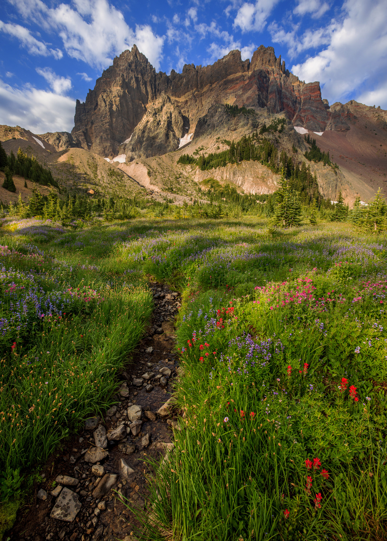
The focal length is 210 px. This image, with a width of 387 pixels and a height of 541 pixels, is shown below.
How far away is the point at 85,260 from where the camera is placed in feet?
29.2

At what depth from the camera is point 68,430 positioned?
2.58 metres

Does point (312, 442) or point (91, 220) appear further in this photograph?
point (91, 220)

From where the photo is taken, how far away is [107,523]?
202 centimetres

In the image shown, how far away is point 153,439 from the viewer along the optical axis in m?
2.84

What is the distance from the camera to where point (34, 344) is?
362 centimetres

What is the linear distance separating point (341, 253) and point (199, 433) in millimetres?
7257

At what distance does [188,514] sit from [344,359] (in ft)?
8.71

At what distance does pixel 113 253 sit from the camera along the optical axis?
10.6 m

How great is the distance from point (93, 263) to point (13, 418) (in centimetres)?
681

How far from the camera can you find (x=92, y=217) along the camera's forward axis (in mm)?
38688

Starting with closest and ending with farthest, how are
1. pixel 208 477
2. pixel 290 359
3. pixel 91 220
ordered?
pixel 208 477, pixel 290 359, pixel 91 220

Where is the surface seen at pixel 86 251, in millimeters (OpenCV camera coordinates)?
(-5648, -1007, 10797)

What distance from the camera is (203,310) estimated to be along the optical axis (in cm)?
475

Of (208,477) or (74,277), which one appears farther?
(74,277)

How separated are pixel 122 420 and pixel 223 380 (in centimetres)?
165

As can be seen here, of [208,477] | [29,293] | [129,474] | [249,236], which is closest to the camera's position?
[208,477]

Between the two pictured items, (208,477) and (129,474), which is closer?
(208,477)

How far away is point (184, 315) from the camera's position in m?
4.85

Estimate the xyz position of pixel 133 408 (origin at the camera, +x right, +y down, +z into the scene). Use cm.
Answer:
(-94, 217, 322)

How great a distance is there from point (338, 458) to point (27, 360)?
410cm

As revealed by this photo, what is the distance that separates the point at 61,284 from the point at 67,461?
434 cm

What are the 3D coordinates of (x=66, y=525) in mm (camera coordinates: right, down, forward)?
(-1222, 2446, 1969)
